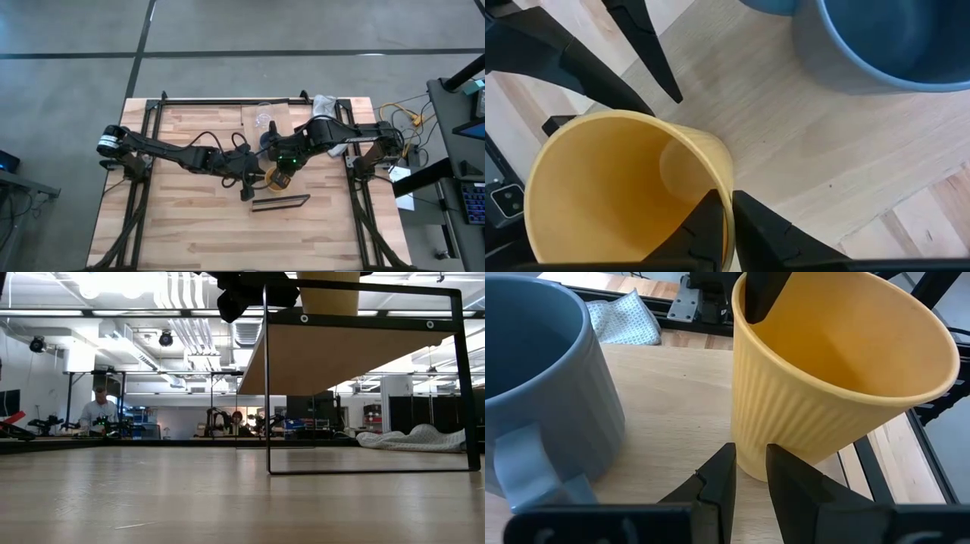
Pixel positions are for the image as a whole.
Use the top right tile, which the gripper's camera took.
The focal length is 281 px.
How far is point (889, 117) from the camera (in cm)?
18.2
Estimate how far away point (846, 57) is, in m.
0.10
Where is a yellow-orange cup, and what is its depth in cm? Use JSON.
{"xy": [618, 193], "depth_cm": 15.2}
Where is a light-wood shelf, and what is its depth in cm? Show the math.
Location: (794, 146)
Edge pixels: (630, 67), (941, 179)
Apparent span = √((941 − 630)² + (179 − 67)²) = 331 px
Actual span ≈ 22.7 cm
Distance from the camera = focal length × actual span ÷ apparent span = 281 × 22.7 ÷ 331 = 19.3 cm
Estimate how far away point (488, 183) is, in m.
0.41
